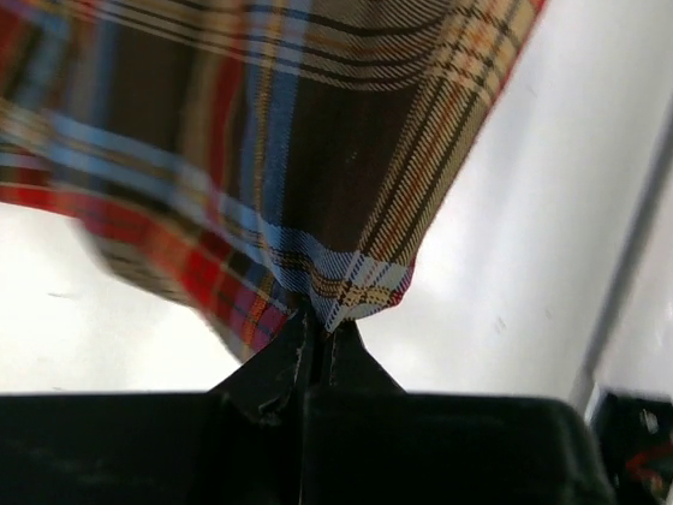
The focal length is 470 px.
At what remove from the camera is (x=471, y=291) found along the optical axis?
1.109 feet

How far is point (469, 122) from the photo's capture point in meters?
0.118

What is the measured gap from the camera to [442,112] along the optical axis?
116 mm

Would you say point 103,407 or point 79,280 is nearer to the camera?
point 103,407

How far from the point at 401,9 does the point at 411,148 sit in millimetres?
43

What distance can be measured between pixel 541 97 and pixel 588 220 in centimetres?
9.7

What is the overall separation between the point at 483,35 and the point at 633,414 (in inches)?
15.44

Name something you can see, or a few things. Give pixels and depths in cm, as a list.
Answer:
- cloth (261, 129): 16.1 cm

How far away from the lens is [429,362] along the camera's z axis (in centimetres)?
34.5

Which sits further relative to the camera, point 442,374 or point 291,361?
point 442,374

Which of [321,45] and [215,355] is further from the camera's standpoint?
[215,355]

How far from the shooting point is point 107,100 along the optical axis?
0.226 meters

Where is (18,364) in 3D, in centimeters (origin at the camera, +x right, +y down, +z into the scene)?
(-19.9, 7.0, 29.4)

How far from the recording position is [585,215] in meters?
0.340

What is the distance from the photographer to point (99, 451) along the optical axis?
31 mm

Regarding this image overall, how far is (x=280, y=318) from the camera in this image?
0.157 metres

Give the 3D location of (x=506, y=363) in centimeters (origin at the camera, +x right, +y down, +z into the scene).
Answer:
(13.1, 8.6, 35.7)

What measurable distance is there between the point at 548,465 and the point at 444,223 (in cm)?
30.0
